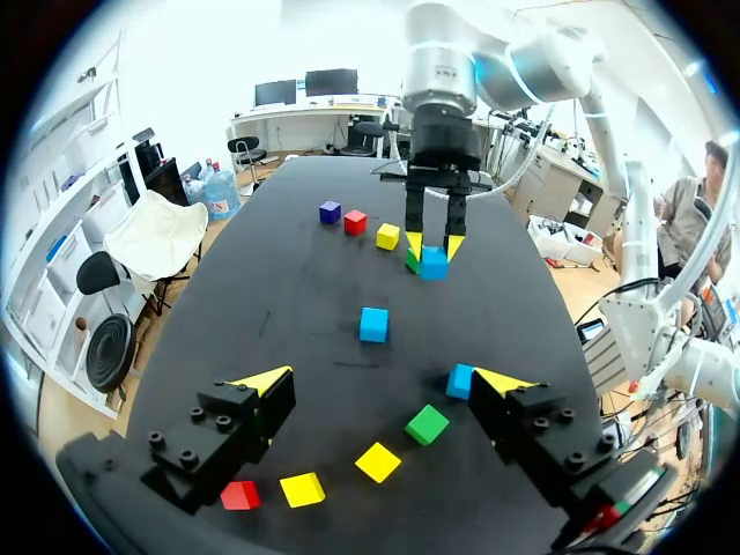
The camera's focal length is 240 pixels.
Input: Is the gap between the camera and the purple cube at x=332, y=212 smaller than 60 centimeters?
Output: Yes
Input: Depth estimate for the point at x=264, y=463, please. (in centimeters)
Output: The point at x=264, y=463 sits about 18.1 centimeters away.
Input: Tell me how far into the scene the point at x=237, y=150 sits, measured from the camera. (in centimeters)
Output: The point at x=237, y=150 sits about 161.0 centimeters away.
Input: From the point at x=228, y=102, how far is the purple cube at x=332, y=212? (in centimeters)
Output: About 287.4 centimeters apart.
